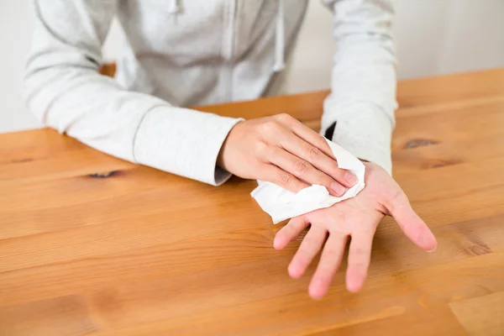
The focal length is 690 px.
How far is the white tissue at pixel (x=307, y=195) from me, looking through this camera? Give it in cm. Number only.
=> 87.8
